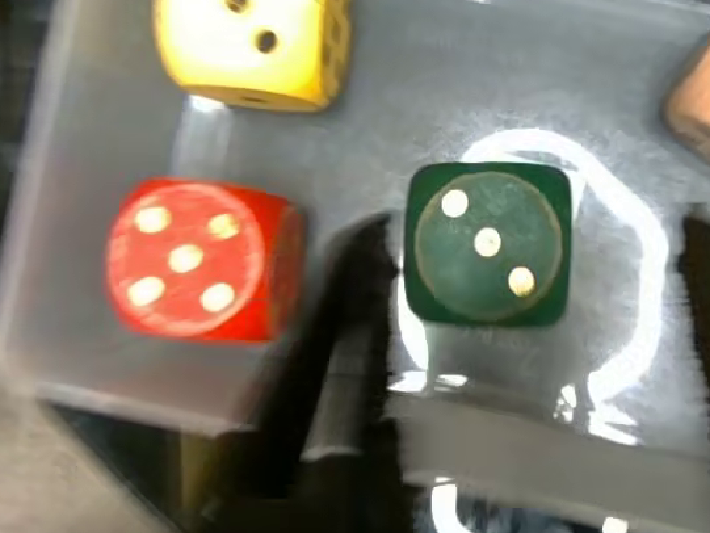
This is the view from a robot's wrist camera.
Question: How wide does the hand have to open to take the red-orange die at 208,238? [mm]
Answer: roughly 64 millimeters

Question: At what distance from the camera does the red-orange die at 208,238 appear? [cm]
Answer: Around 27.8 centimeters.

